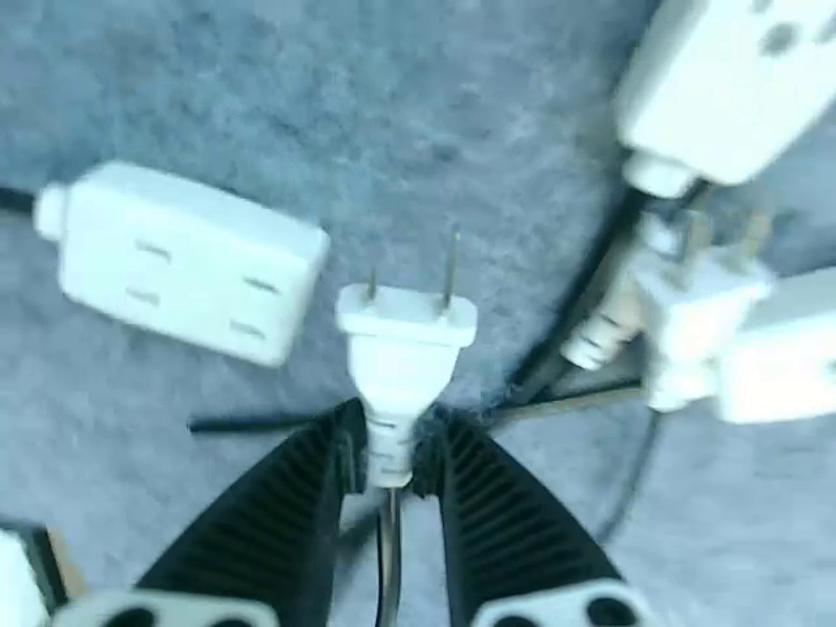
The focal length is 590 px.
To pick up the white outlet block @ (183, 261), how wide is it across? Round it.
Maybe 3 centimetres.

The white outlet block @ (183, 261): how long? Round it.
It measures roughly 6 centimetres.

